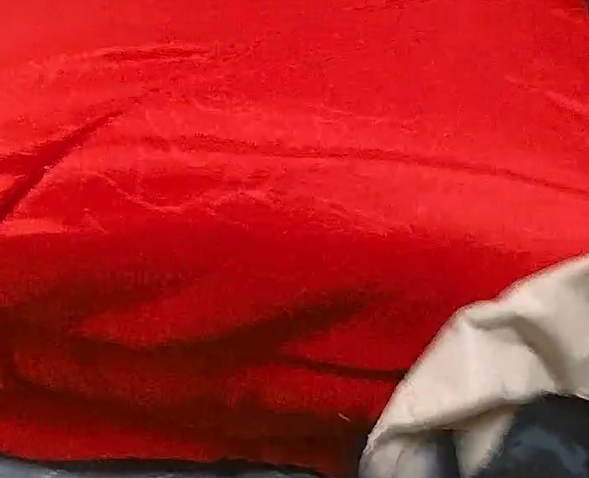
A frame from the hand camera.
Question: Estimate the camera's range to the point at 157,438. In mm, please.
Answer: ~220mm

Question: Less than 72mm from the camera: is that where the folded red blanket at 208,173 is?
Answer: No

